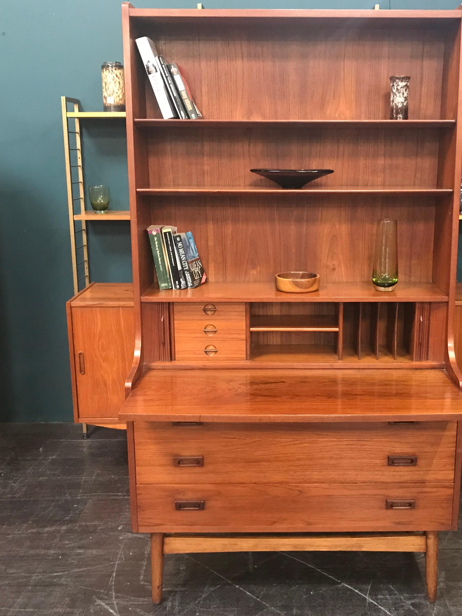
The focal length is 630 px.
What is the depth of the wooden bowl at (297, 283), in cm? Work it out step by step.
Opposite edges: (275, 282), (319, 282)
True size ≈ 16.3 cm
Apparent size = 319 − 275 = 44 px
Distance = focal length × true size / apparent size = 630 × 16.3 / 44 = 233.4 cm
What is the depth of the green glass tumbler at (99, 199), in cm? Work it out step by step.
Opposite edges: (99, 185), (99, 213)
True size ≈ 13.2 cm
Apparent size = 213 − 185 = 28 px
Distance = focal length × true size / apparent size = 630 × 13.2 / 28 = 297.0 cm
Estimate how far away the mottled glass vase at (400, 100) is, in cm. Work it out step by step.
Opposite edges: (400, 75), (400, 119)
True size ≈ 16.0 cm
Apparent size = 119 − 75 = 44 px
Distance = focal length × true size / apparent size = 630 × 16.0 / 44 = 229.1 cm
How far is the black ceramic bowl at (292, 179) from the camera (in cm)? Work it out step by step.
Opposite edges: (250, 171), (333, 171)
True size ≈ 30.3 cm
Apparent size = 333 − 250 = 83 px
Distance = focal length × true size / apparent size = 630 × 30.3 / 83 = 230.0 cm
